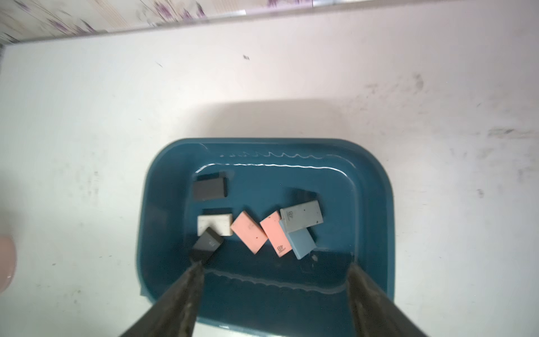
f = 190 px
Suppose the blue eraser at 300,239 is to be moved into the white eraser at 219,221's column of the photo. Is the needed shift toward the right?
No

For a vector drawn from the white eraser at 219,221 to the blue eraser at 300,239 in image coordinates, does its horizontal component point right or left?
Right

